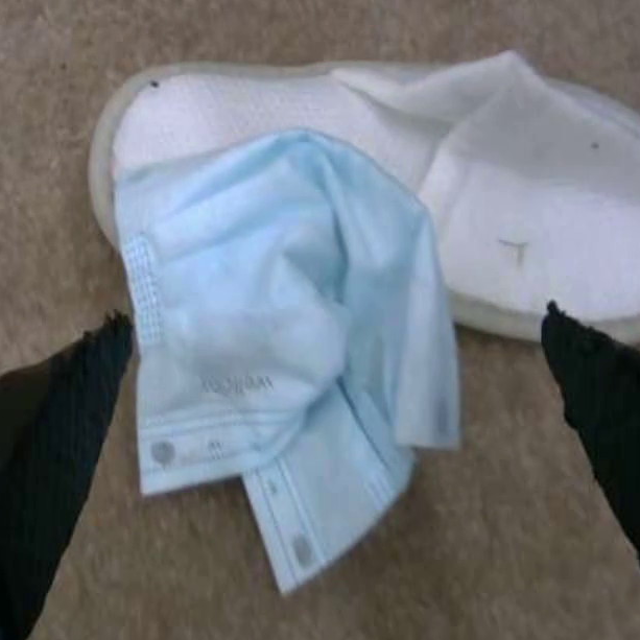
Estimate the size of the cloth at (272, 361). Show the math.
Actual size ≈ 10.4 cm
Opposite edges: (138, 374), (454, 345)
Size in pixels = √((454 − 138)² + (374 − 345)²) = 317 px
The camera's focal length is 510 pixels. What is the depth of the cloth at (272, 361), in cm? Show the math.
Depth = focal length × actual size / size in pixels = 510 × 10.4 / 317 = 16.7 cm
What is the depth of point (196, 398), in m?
0.169
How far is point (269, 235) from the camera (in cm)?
16.8
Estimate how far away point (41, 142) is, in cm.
20.9
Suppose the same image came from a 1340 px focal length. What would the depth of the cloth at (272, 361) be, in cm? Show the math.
Depth = focal length × actual size / size in pixels = 1340 × 10.4 / 317 = 44.0 cm
